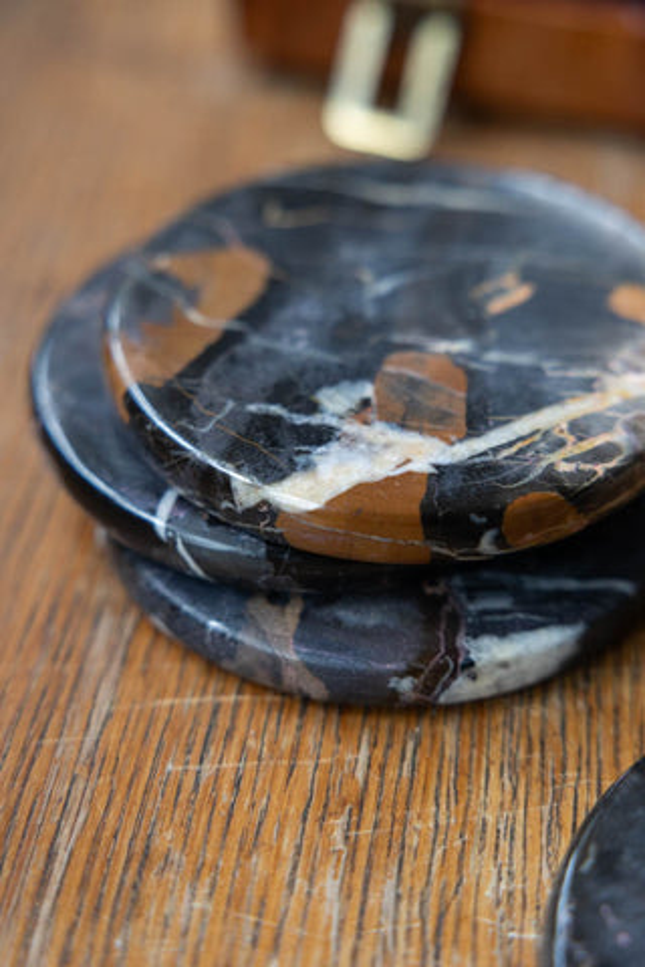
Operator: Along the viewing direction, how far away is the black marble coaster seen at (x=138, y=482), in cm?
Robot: 27.5
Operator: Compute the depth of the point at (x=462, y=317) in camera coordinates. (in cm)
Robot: 29.3
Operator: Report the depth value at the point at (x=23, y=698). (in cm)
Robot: 27.9
